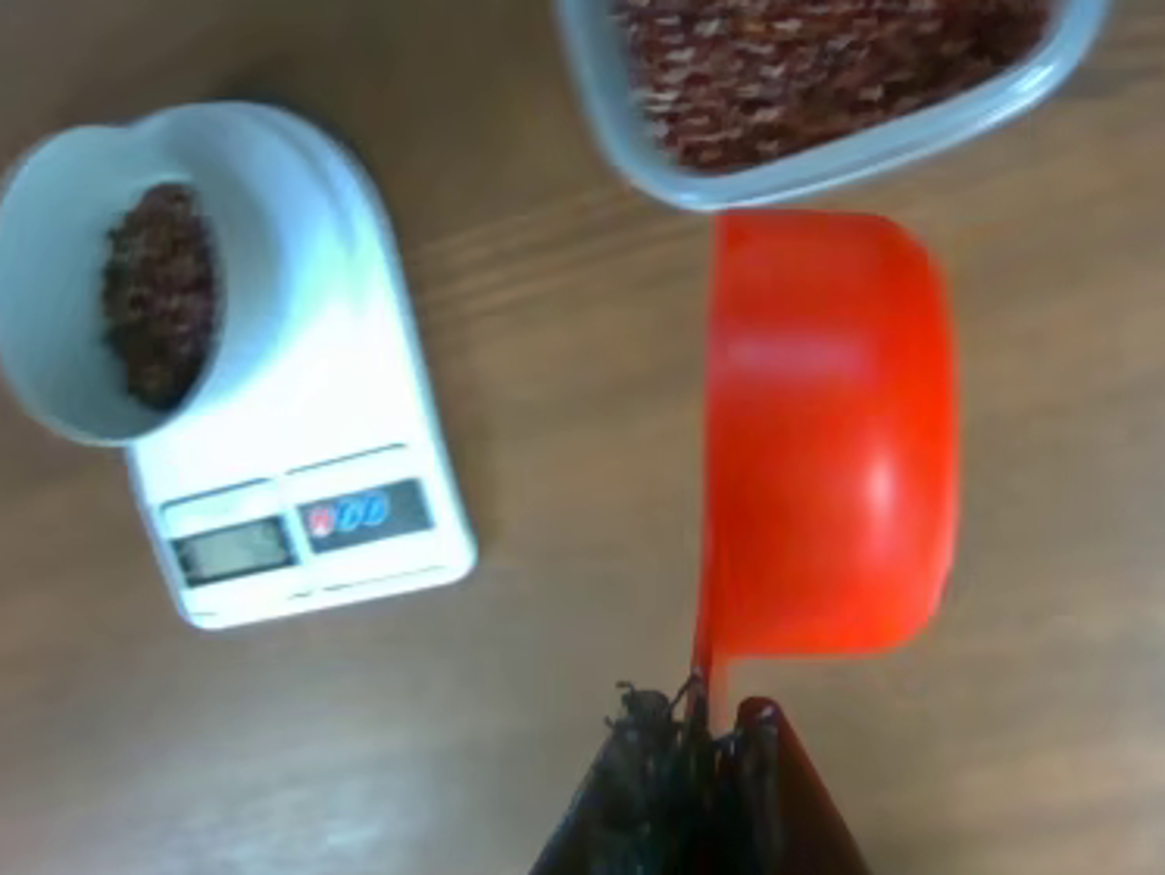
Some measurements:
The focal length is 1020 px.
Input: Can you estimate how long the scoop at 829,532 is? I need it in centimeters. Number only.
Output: 5.5
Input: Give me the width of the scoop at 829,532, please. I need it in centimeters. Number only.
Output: 2.9
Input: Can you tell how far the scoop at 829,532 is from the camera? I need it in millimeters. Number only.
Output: 117
